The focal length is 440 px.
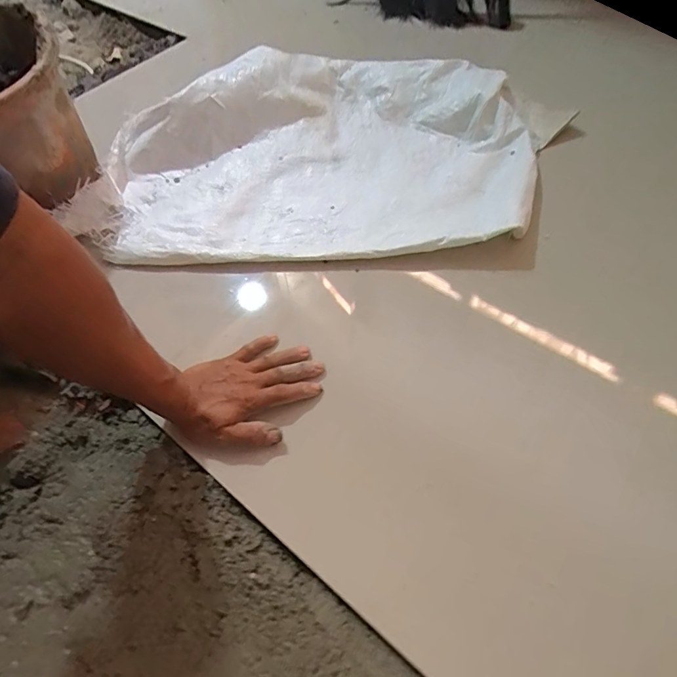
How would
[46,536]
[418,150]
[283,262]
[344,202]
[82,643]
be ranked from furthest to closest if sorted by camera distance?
[418,150], [344,202], [283,262], [46,536], [82,643]

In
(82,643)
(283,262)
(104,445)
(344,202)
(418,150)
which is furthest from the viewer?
(418,150)

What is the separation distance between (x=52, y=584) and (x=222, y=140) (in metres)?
0.62

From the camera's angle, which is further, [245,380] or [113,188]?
[113,188]

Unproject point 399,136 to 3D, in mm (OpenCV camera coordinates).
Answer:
(99, -330, 720)

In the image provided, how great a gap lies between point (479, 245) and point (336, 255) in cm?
17.9

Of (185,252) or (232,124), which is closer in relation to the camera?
(185,252)

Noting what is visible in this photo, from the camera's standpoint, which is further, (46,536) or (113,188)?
(113,188)

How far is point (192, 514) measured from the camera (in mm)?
424

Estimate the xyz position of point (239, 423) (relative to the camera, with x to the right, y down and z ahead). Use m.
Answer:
(-0.099, 0.085, 0.439)

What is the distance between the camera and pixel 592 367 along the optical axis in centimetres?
179.3

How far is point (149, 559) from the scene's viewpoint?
40.1 centimetres

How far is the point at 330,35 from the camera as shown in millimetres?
1009

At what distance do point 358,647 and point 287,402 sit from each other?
0.731ft

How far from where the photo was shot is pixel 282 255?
22.47 inches

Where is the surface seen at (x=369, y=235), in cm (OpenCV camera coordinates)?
(4.1, -13.5, 58.0)

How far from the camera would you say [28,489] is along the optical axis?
472 mm

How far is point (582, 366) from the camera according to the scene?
6.005ft

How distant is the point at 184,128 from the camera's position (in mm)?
677

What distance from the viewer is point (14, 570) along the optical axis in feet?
1.33

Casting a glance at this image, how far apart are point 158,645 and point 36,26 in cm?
71.7

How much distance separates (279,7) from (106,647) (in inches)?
53.22

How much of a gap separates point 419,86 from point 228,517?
0.70m
